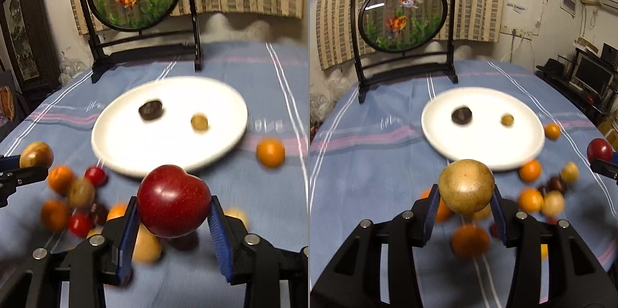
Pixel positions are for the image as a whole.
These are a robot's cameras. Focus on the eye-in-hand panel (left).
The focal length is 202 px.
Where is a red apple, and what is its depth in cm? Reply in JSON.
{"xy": [174, 202], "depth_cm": 9.8}
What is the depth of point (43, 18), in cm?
109.7
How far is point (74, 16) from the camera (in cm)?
113.6
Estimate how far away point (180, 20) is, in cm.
102.0
